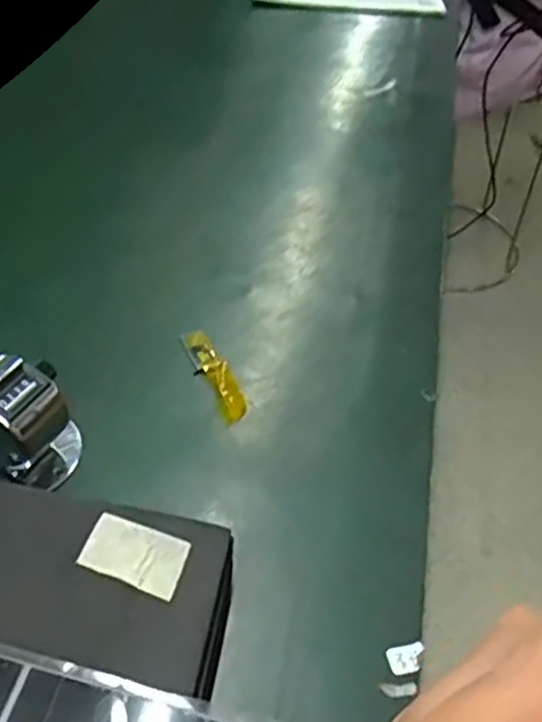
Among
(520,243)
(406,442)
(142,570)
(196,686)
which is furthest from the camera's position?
(520,243)

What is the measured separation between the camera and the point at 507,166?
57.16 inches

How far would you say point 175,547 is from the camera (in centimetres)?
26.0

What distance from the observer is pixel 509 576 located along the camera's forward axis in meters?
1.101

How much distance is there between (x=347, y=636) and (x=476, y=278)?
1.520 m

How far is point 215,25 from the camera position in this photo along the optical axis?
1162mm

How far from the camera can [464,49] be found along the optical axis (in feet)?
3.796

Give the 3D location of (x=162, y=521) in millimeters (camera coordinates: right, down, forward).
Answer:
(-41, 62, 267)

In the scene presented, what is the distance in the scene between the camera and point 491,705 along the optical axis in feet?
0.522

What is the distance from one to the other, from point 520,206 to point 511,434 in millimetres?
542

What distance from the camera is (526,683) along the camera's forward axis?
0.522ft

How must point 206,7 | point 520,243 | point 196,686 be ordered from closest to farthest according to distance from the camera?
point 196,686 < point 206,7 < point 520,243

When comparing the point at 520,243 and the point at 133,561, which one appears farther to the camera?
the point at 520,243

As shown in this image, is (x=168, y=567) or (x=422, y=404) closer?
(x=168, y=567)

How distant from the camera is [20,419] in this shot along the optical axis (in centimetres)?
28.5

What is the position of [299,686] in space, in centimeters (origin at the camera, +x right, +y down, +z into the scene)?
(1.0, 12.1, 25.7)

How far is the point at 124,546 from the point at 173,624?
3.6cm

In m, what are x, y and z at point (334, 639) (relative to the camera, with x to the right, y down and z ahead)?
(0.025, 0.110, 0.273)

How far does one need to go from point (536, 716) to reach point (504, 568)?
3.395 ft

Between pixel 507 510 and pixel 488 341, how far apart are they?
0.397m

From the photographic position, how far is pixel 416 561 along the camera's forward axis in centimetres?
30.0

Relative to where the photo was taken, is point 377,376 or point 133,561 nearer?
point 133,561

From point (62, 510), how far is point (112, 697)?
0.266ft
